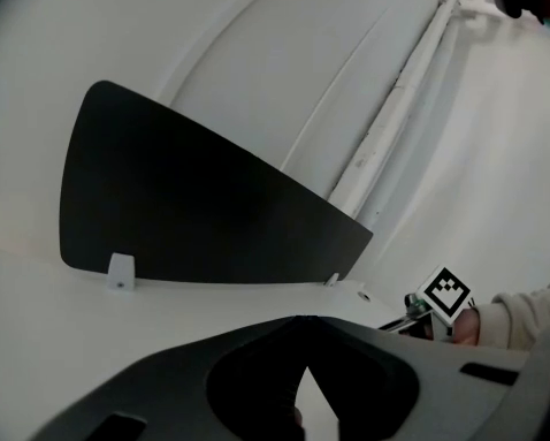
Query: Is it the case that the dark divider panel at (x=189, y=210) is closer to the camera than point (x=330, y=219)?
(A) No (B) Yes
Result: B
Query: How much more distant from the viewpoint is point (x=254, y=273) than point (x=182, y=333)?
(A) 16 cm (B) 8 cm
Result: A
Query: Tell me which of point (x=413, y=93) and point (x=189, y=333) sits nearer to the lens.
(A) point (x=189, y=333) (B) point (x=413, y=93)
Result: A
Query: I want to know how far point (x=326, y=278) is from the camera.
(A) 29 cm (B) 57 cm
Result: B
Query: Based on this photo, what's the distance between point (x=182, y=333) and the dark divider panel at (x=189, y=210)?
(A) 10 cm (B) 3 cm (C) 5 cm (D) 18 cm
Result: D
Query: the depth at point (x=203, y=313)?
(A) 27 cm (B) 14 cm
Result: A
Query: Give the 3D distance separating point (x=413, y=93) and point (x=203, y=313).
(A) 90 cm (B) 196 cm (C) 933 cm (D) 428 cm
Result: A
